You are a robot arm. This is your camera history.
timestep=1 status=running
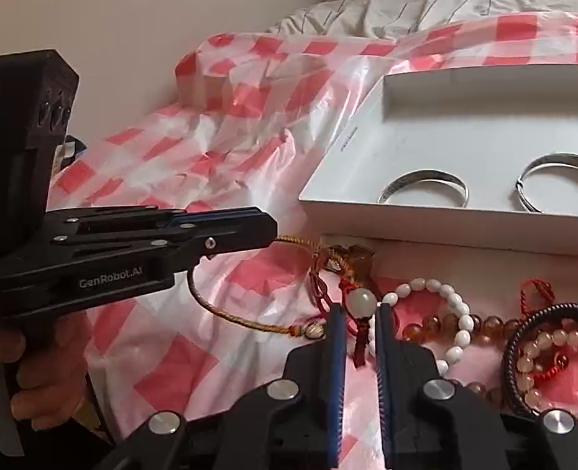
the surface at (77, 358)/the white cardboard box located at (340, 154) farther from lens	white cardboard box located at (340, 154)
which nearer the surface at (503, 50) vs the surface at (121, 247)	surface at (121, 247)
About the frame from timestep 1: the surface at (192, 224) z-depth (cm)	18.0
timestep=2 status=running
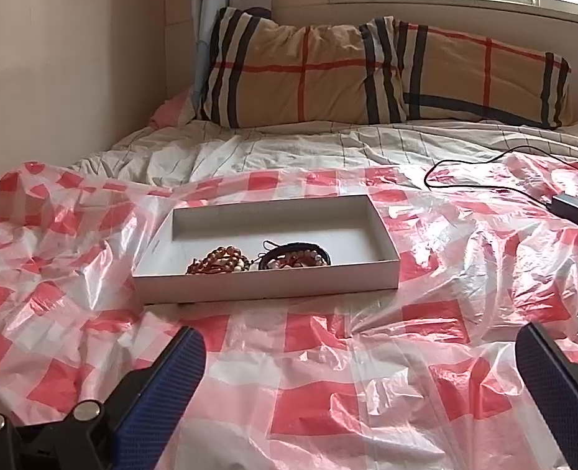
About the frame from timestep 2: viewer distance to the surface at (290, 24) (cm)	119.0
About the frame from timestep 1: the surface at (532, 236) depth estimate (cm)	18.0
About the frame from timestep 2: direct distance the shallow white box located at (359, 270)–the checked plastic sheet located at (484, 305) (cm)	13.0
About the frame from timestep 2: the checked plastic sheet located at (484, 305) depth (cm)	32.9
